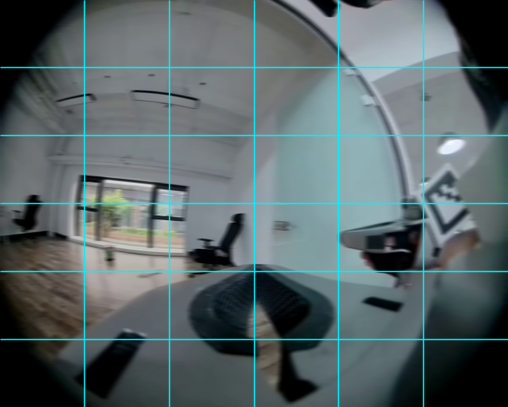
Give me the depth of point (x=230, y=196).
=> Measured from the camera, point (x=230, y=196) is 2.88 metres away.
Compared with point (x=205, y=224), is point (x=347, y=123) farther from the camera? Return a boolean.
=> False
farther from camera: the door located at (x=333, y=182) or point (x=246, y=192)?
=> Of the door located at (x=333, y=182) and point (x=246, y=192), the more remote from the camera is point (x=246, y=192).
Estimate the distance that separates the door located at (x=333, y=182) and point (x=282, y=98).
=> Between the door located at (x=333, y=182) and point (x=282, y=98), the distance is 1.40 metres.
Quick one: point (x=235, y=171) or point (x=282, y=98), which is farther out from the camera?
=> As for point (x=282, y=98) and point (x=235, y=171), the farther away is point (x=235, y=171).
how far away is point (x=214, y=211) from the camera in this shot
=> Point (x=214, y=211) sits 3.08 metres from the camera.
